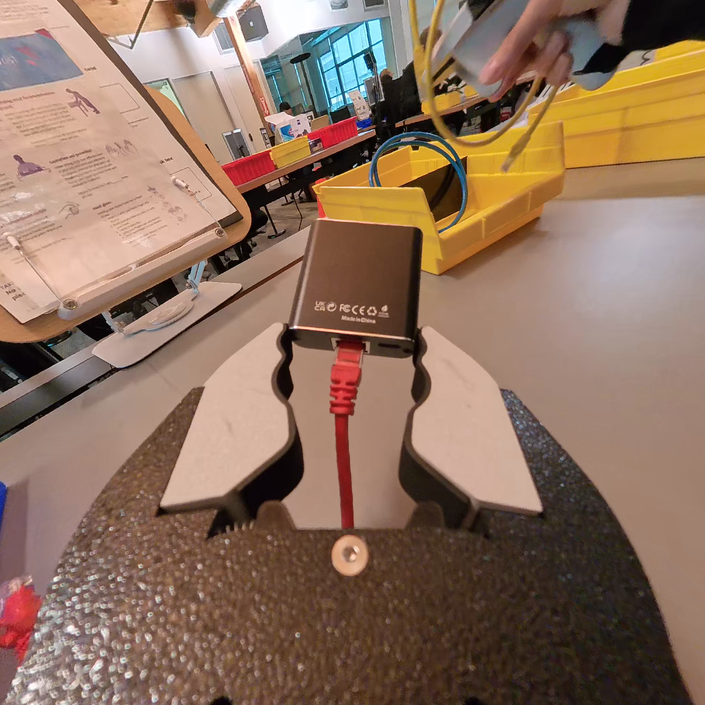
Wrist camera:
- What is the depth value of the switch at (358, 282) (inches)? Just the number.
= 4.9
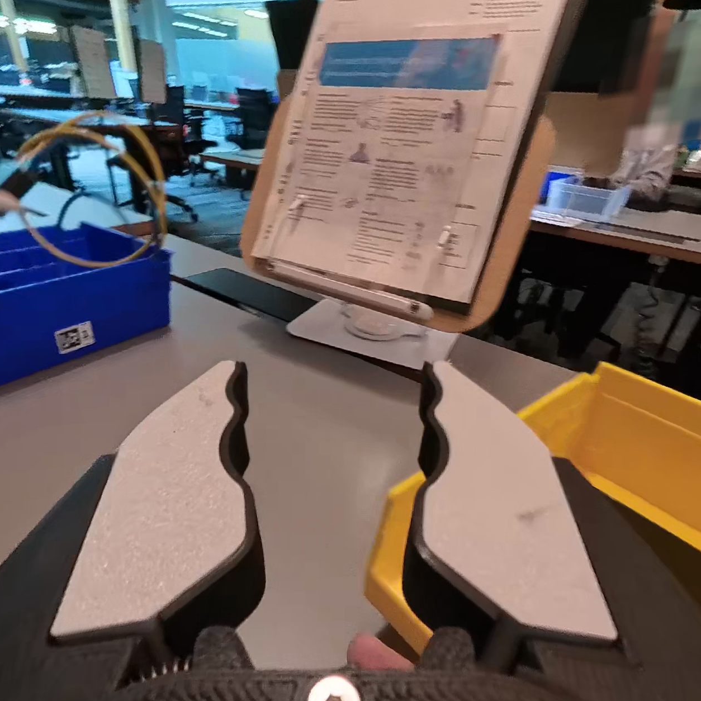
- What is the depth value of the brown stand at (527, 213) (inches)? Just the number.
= 18.8
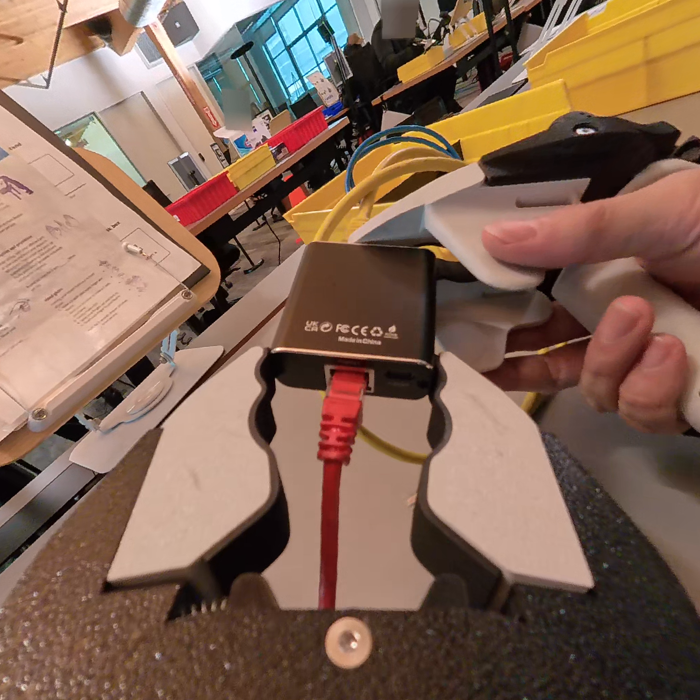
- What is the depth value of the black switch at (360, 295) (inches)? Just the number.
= 5.2
